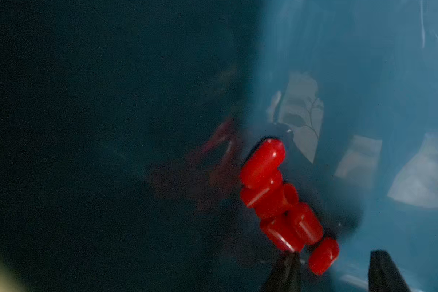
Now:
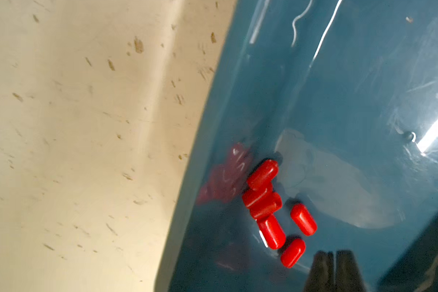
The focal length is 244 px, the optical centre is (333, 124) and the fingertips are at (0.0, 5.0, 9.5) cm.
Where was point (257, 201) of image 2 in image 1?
[261, 200]
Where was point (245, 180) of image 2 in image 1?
[237, 172]
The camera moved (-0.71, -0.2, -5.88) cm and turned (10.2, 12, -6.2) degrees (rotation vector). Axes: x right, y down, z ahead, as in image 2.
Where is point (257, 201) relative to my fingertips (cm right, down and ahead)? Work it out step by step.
Same point in image 1: (261, 200)
Lens distortion: small
Corrected for the turn = (261, 200) rotated by (-10.2, -12, 6.2) degrees = (180, 249)
Disparity in x = 180 - 257 = -77 px
Pixels from centre = 180 - 333 = -153 px
Depth = (focal length * move right - pixels from centre * move ahead) / disparity = (244 * (-0.71) - (-153) * (-5.88)) / (-77) = (-173.24 - 899.64) / (-77) = -1072.88 / (-77) = 13.9 cm
Right of the camera ~ -4.4 cm
Down from the camera ~ 4.1 cm
Offset = (right, down, depth) - fingertips = (-4.4, 4.1, 13.9) - (0.0, 5.0, 9.5) = (-4.4, -0.9, 4.4) cm
Would the fingertips close on that exact spot? no
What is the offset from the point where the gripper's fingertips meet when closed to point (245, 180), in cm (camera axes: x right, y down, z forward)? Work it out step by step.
Same point in image 1: (237, 172)
Lens distortion: small
Corrected for the turn = (237, 172) rotated by (-10.2, -12, 6.2) degrees = (156, 212)
Disparity in x = 156 - 245 = -89 px
Pixels from centre = 156 - 333 = -177 px
Depth = (focal length * move right - pixels from centre * move ahead) / disparity = (244 * (-0.71) - (-177) * (-5.88)) / (-89) = (-173.24 - 1040.76) / (-89) = -1214 / (-89) = 13.6 cm
Right of the camera ~ -4.9 cm
Down from the camera ~ 2.9 cm
Offset = (right, down, depth) - fingertips = (-4.9, 2.9, 13.6) - (0.0, 5.0, 9.5) = (-4.9, -2.1, 4.1) cm
Would the fingertips close on that exact spot? no
